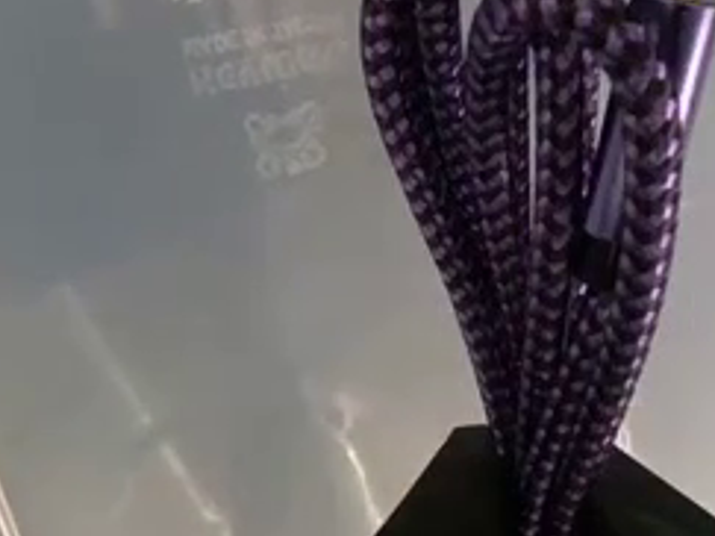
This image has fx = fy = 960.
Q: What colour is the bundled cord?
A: Dark purple
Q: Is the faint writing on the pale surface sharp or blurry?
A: Blurry
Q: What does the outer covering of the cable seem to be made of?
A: Braided fabric
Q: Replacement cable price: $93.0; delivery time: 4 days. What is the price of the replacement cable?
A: The replacement cable costs $93.0.
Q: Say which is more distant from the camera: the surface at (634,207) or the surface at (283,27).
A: The surface at (283,27).
